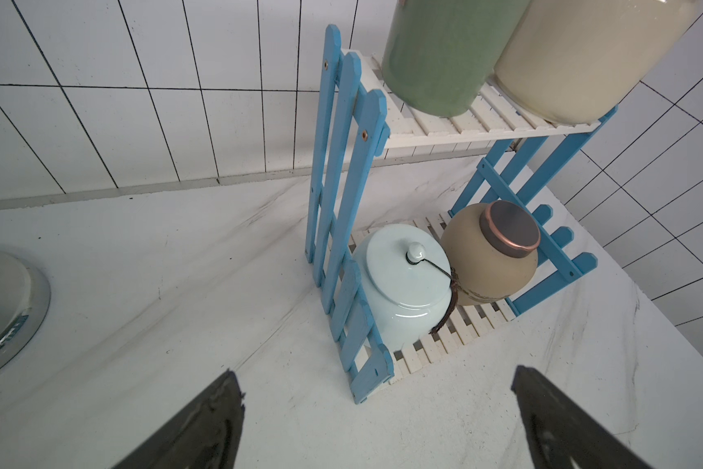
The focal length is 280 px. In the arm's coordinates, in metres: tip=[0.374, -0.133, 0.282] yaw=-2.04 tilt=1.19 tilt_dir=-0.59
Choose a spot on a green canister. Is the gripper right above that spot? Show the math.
Green canister: pixel (456, 18)
Going straight down, the gripper lands at: (301, 444)
Gap right in the image ≈ 0.032 m
Gap up in the image ≈ 0.162 m
Image right, in the arm's axes = (cos(yaw), sin(yaw)) = (cos(-2.04), sin(-2.04)) = (-0.452, -0.892)
Image up, in the arm's axes = (-sin(yaw), cos(yaw)) = (0.892, -0.452)
Move = gap right · image right + gap up · image up = 0.032 · (-0.452, -0.892) + 0.162 · (0.892, -0.452) = (0.130, -0.102) m
New position = tip + move = (0.374, -0.133) + (0.130, -0.102) = (0.504, -0.235) m
Distance to move = √(0.130² + (-0.102)²) = 0.165 m
Lined up (within 0.02 m)? 0.165 ≥ 0.02, so no
